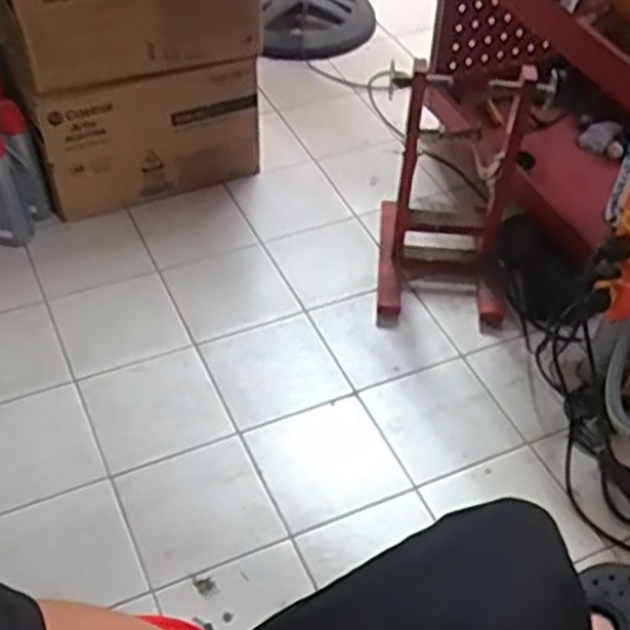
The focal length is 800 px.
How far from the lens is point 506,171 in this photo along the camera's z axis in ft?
4.517

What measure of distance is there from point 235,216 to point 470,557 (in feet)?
4.075

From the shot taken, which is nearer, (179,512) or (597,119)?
(179,512)

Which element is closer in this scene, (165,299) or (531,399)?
(531,399)

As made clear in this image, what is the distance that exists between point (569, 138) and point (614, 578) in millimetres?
1086

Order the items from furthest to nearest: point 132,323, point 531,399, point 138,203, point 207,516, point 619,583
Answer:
1. point 138,203
2. point 132,323
3. point 531,399
4. point 207,516
5. point 619,583

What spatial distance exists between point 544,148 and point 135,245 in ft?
3.022

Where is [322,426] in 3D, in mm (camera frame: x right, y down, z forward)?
(12, 181, 1271)

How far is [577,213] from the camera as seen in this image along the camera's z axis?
1.806 meters

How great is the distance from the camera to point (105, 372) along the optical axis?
1.335 metres

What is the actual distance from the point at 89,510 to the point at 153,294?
0.466m

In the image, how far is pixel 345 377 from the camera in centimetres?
134.5

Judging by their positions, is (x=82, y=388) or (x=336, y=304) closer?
(x=82, y=388)

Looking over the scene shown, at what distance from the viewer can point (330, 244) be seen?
63.34 inches

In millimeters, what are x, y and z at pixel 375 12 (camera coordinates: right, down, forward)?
(168, -812, 2302)

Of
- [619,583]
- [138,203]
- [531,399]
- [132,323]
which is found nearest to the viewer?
[619,583]

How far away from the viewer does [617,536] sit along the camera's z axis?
3.665ft

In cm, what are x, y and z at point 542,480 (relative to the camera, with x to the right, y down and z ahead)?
(34.8, 25.4, 119.1)

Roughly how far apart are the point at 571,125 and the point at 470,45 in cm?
27.9

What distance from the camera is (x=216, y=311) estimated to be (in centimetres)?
144.9

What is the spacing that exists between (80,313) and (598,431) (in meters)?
0.906

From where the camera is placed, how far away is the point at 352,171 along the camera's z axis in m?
1.747

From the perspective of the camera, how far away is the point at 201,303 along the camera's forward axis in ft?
4.806
